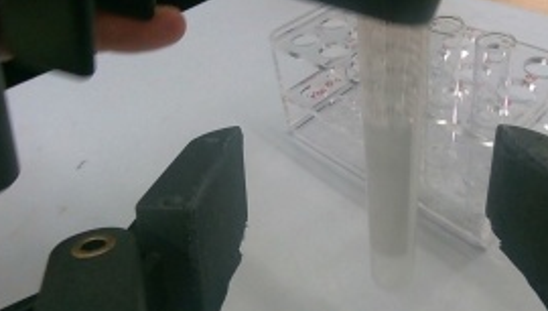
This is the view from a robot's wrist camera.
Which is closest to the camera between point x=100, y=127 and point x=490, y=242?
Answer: Point x=490, y=242
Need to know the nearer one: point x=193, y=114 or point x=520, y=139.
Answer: Point x=520, y=139
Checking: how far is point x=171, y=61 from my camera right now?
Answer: 416 mm
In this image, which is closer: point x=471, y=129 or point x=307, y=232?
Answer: Point x=471, y=129
